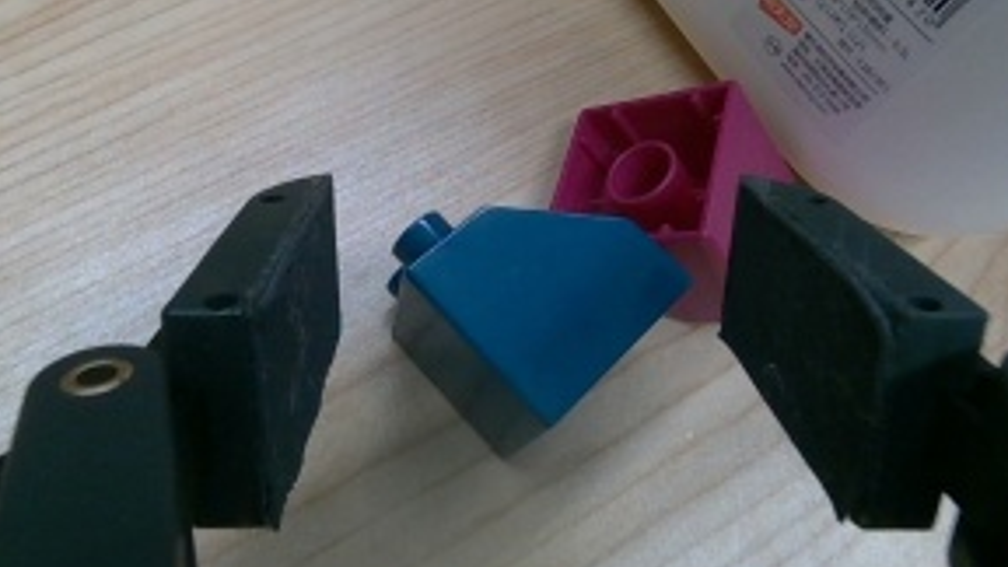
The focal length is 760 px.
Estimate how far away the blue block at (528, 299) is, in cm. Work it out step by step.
Actual span: about 2.8 cm
Edges: (457, 228), (601, 372)
Span in pixels = sqrt((601 - 457)^2 + (372 - 228)^2) = 204 px
Depth = focal length * actual span / span in pixels = 760 * 2.8 / 204 = 10.4 cm
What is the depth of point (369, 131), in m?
0.149
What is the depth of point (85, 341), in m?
0.124
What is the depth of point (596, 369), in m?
0.103
